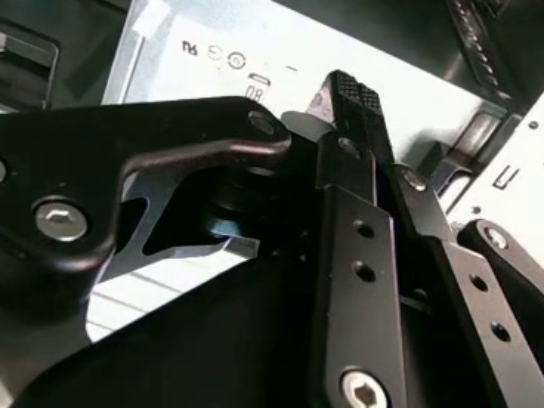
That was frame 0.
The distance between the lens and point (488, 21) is 28.5 centimetres.
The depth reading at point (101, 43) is 31.9 centimetres.
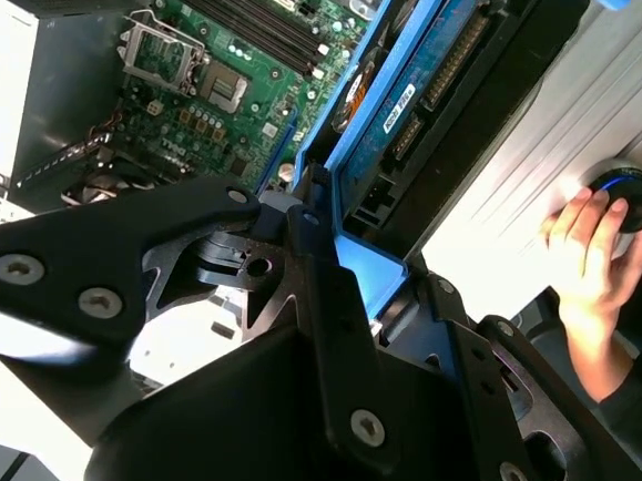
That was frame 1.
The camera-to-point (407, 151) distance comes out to 13.0 centimetres.
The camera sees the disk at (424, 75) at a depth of 12.4 centimetres.
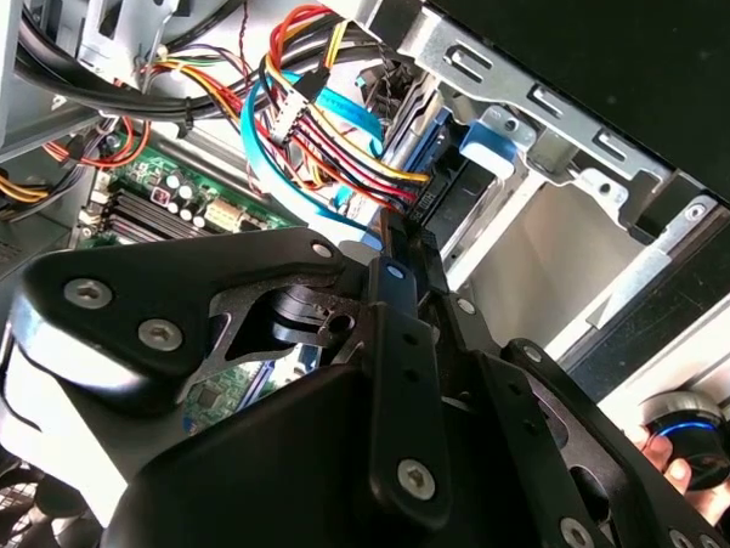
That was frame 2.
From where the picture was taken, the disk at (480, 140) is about 14.0 centimetres away.
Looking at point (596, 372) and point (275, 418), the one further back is point (596, 372).
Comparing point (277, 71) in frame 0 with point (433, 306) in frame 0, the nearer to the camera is point (433, 306) in frame 0.
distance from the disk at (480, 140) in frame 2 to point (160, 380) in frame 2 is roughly 11.0 centimetres
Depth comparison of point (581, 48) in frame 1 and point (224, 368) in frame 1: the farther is point (581, 48) in frame 1.
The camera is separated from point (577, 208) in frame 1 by 43.0 centimetres.
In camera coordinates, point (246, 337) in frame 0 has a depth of 7.6 centimetres.
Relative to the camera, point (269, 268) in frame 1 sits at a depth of 11.3 centimetres.
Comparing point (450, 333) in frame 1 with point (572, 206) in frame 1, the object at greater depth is point (572, 206) in frame 1.
